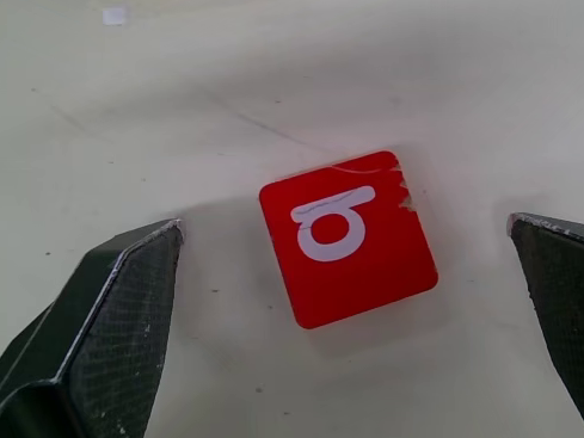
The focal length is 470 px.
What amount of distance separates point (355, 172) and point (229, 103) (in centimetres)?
3.4

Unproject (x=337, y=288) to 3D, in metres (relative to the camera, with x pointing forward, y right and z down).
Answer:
(0.097, 0.009, 0.014)

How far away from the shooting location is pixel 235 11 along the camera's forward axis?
0.111m

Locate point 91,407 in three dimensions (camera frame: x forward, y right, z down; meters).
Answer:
(0.062, -0.026, 0.025)

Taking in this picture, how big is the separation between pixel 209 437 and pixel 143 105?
0.073 metres

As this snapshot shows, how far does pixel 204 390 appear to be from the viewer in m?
0.098

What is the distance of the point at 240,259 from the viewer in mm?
103

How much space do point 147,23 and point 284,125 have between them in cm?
4.1

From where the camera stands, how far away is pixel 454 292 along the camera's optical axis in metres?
0.102

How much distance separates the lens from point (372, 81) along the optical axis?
0.111 metres

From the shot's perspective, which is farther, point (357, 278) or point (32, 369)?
point (357, 278)

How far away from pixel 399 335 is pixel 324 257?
2.4cm

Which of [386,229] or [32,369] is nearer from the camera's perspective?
[32,369]

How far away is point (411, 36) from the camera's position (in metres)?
0.113

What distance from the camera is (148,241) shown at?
84 mm

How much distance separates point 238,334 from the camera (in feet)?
0.329

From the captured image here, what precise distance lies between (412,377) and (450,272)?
0.024 m

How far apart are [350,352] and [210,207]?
0.144 ft

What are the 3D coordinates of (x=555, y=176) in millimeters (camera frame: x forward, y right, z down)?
(108, 63, -10)

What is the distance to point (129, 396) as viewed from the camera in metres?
0.072
